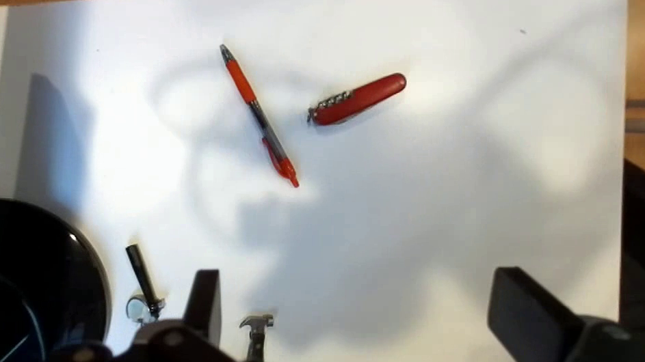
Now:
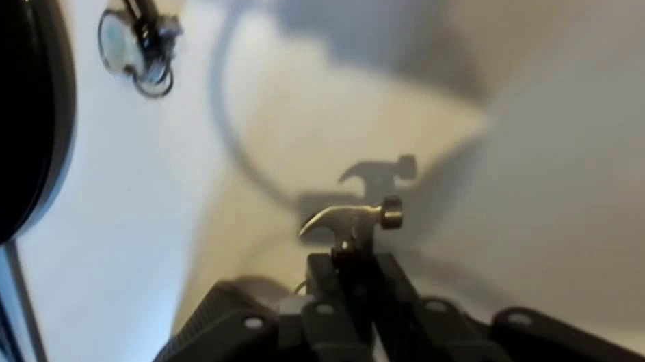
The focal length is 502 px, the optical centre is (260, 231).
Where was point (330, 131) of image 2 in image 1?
[231, 347]
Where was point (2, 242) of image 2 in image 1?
out of view
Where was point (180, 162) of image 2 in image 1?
hidden
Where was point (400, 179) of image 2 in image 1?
out of view
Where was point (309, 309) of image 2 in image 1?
on the gripper
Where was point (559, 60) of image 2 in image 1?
[321, 321]
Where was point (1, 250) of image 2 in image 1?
out of view
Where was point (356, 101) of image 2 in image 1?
[243, 334]
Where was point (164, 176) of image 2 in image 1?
out of view
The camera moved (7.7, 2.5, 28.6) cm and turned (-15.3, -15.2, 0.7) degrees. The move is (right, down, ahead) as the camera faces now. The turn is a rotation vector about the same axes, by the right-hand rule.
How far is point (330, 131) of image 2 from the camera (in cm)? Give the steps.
Same point in image 1: (231, 347)
Lens distortion: small
Corrected for the turn = (231, 347) rotated by (15.3, 15.2, -0.7) degrees = (366, 211)
Parallax in y = 211 - 131 = 80 px
Pixels from centre = 211 - 231 = -20 px
Depth = (focal length × move down - pixels from centre × move ahead) / parallax = (502 × 2.5 - (-20) × 28.6) / 80 = (1255 - (-572)) / 80 = 1827 / 80 = 22.8 cm
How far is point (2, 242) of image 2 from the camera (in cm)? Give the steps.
Same point in image 1: out of view, so can't triangulate
Depth ≈ 26.6 cm
